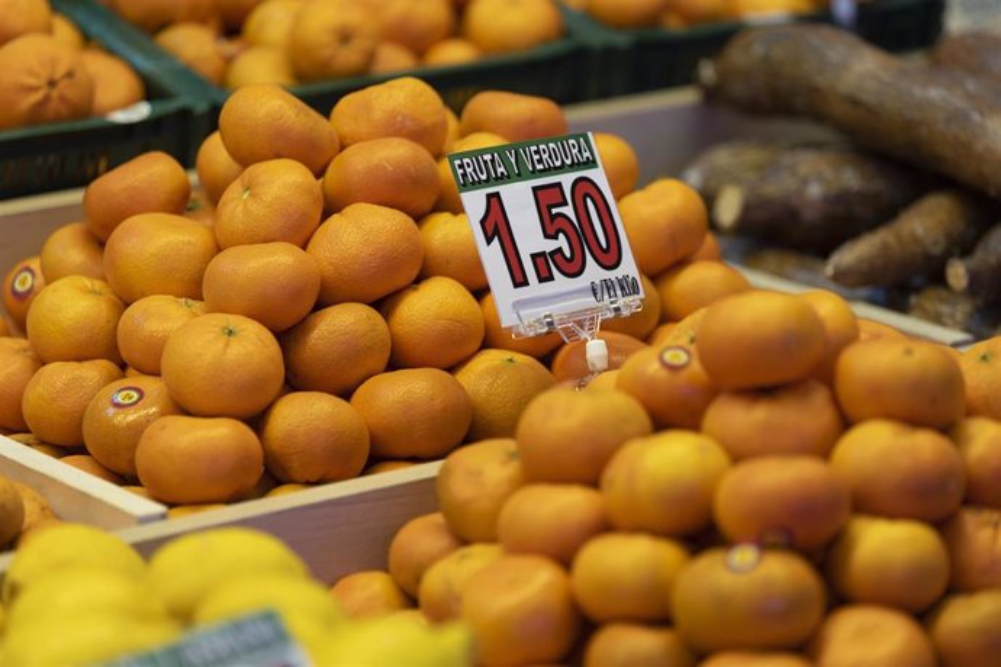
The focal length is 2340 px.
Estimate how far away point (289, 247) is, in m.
1.401
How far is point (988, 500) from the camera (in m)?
1.207
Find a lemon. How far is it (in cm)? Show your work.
Pixel: (216, 563)
Edge pixels: (150, 579), (289, 548)
Apparent size = sqrt((289 - 150)^2 + (579 - 548)^2) = 142 px
Real size: about 6.7 cm
Distance = focal length * real size / apparent size = 2340 * 6.7 / 142 = 110.4 cm
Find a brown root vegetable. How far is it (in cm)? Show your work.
Pixel: (813, 195)
Edge pixels: (711, 206), (926, 183)
Apparent size = sqrt((926 - 711)^2 + (206 - 183)^2) = 216 px
Real size: about 18.2 cm
Distance = focal length * real size / apparent size = 2340 * 18.2 / 216 = 197.2 cm
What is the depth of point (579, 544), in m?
1.161
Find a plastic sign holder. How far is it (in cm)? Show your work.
Pixel: (550, 237)
Edge pixels: (504, 144), (605, 367)
Apparent size = sqrt((605 - 504)^2 + (367 - 144)^2) = 245 px
Real size: about 15.1 cm
Distance = focal length * real size / apparent size = 2340 * 15.1 / 245 = 144.2 cm
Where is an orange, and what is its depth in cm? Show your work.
Pixel: (747, 599)
Edge pixels: (672, 602), (824, 596)
Apparent size = sqrt((824 - 672)^2 + (602 - 596)^2) = 152 px
Real size: about 7.2 cm
Distance = focal length * real size / apparent size = 2340 * 7.2 / 152 = 110.8 cm
